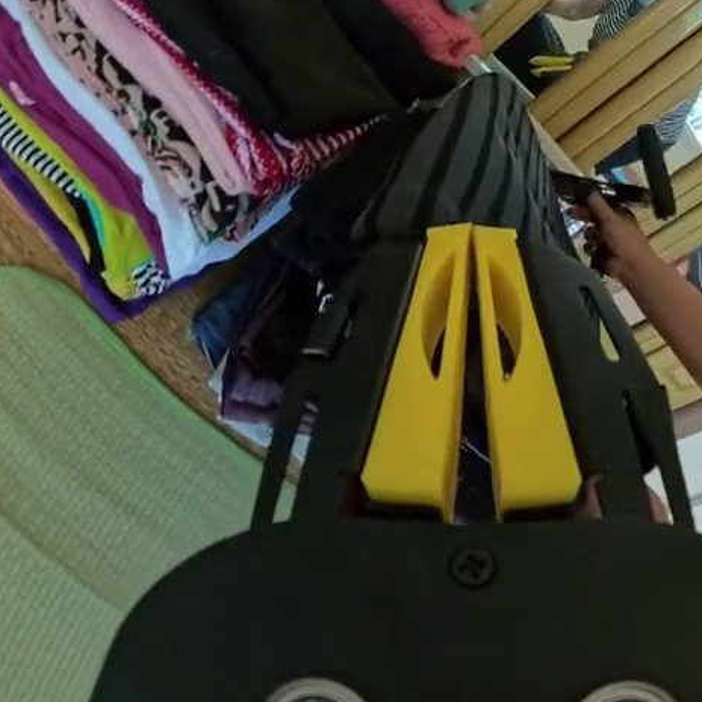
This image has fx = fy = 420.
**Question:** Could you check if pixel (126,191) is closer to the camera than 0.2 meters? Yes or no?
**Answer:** no

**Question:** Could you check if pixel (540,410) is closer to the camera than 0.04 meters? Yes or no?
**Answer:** no

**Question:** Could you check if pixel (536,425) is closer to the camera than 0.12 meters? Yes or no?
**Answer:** yes

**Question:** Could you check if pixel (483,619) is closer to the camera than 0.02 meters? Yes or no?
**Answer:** no

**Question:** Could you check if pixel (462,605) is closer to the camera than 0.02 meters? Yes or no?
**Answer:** no

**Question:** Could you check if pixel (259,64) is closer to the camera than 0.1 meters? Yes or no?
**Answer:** no

